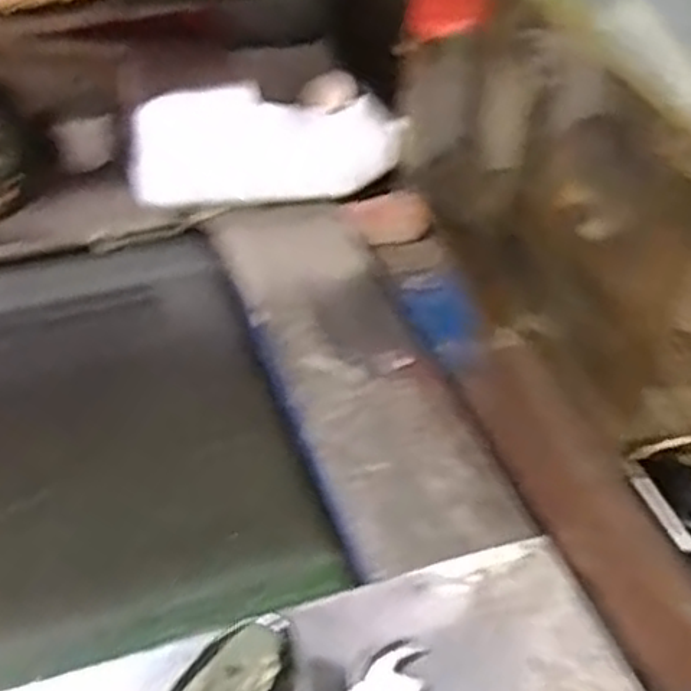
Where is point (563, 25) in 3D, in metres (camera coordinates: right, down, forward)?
(0.171, -0.252, 0.756)

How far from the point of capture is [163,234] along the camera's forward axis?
3.339 feet

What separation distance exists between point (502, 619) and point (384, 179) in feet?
1.813

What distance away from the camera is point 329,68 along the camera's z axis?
1034mm

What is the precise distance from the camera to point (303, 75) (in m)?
1.024

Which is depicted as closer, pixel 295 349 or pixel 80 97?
pixel 295 349

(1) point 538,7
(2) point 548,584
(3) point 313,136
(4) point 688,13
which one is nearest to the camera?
(4) point 688,13

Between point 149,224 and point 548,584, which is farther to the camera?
point 149,224

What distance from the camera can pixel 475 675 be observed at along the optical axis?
648 mm

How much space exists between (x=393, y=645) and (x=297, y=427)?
0.225m

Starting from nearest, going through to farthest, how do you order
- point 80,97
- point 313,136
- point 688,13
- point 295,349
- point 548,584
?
point 688,13
point 548,584
point 295,349
point 313,136
point 80,97

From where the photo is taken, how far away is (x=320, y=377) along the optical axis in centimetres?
84.5

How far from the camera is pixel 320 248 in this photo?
1.050 m

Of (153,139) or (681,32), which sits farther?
(153,139)

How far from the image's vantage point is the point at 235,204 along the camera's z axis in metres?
1.040

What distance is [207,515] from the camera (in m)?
0.830

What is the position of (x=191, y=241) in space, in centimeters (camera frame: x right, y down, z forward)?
(-15.8, -10.8, 101.6)

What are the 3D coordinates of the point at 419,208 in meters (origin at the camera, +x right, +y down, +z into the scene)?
(0.081, -0.151, 1.071)

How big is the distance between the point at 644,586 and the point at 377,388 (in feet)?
0.910

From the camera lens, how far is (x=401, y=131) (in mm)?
1047

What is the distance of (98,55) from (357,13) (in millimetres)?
305

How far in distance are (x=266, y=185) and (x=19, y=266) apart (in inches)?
10.20

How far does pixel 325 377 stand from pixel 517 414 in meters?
0.220
